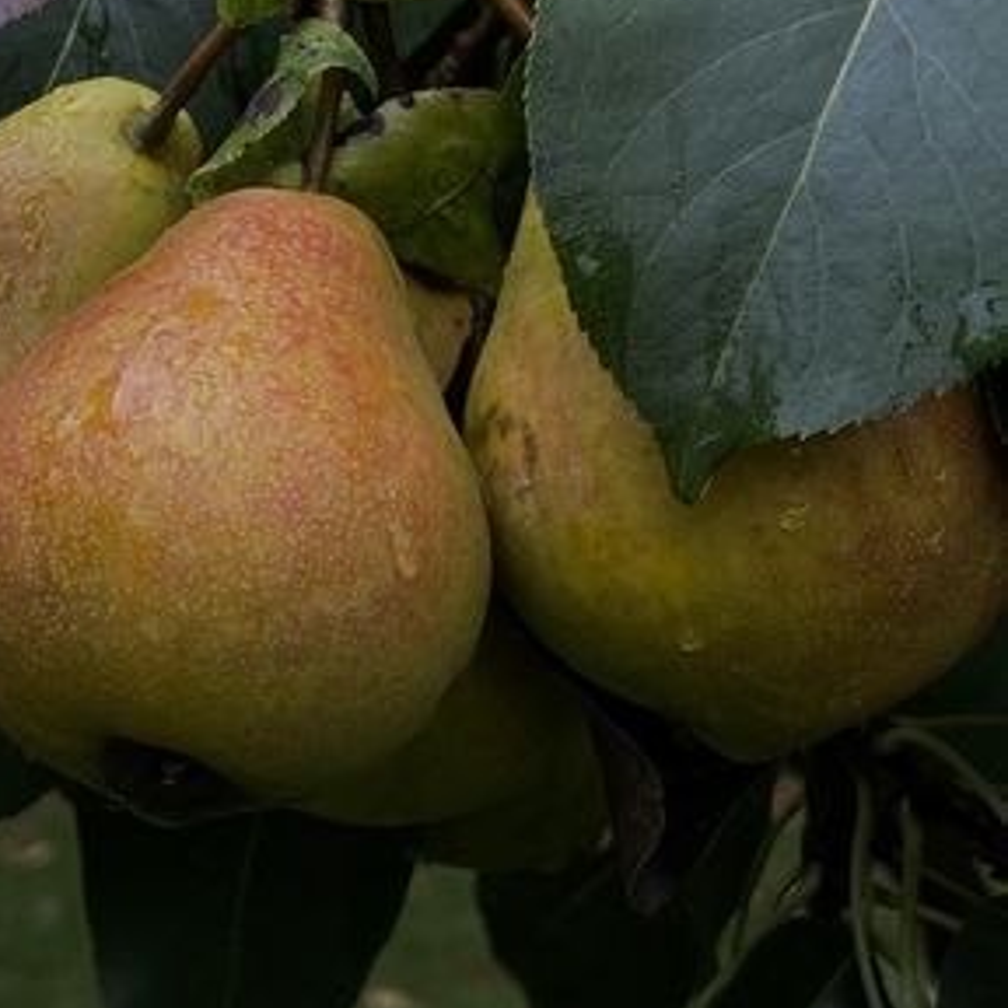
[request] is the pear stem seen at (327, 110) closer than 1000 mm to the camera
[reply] Yes
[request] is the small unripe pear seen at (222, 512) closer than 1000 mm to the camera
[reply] Yes
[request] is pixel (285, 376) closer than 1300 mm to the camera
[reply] Yes
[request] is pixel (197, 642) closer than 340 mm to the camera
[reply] No
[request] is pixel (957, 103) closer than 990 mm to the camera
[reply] Yes
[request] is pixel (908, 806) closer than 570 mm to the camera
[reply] No
